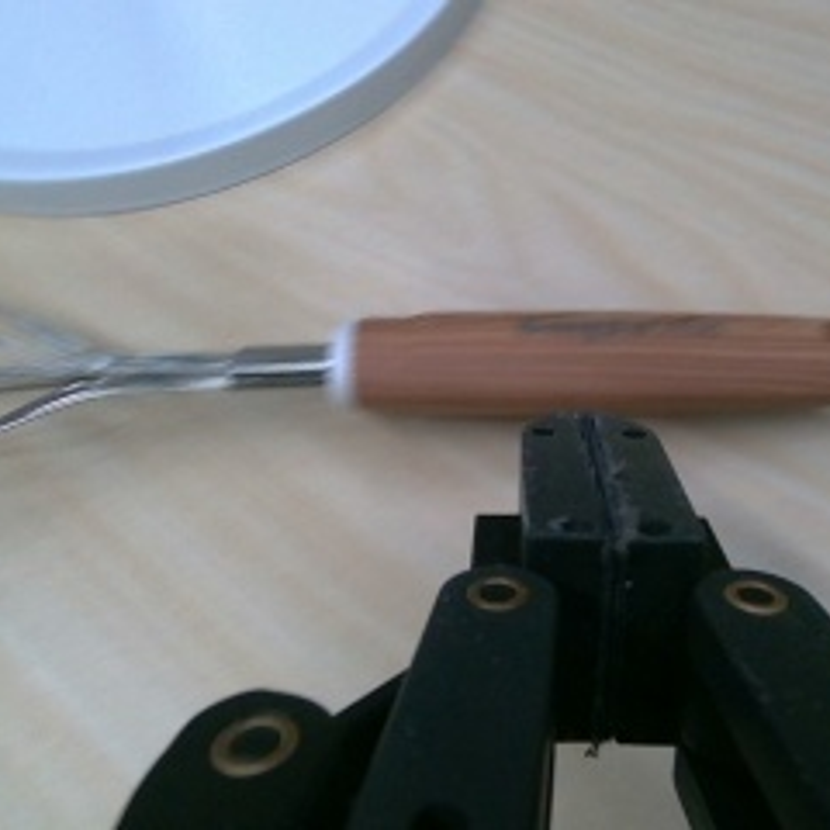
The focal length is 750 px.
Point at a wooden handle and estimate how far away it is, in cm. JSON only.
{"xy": [440, 364], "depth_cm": 14.1}
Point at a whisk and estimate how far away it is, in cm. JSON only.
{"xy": [520, 364], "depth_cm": 14.1}
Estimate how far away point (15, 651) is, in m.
0.14
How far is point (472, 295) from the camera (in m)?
0.17
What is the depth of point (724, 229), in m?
0.18
